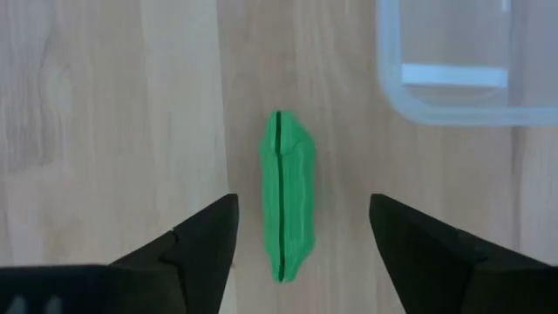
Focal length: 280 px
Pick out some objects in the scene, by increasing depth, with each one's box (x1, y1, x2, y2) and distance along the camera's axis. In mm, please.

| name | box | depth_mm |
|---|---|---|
| green marker | [260, 111, 316, 283] | 150 |
| clear plastic container | [377, 0, 558, 126] | 177 |

